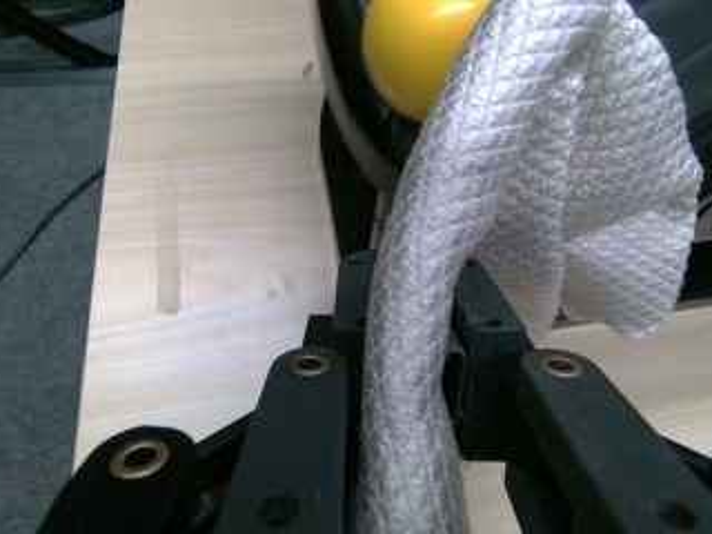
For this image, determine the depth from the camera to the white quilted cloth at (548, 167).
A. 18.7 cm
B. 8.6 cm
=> B. 8.6 cm
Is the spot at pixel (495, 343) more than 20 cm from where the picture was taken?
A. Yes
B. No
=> B. No
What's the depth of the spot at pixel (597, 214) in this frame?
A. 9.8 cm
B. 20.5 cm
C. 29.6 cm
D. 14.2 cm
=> A. 9.8 cm
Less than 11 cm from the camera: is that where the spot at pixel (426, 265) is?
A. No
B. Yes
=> B. Yes
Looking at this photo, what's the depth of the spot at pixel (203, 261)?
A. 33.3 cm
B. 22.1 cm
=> B. 22.1 cm
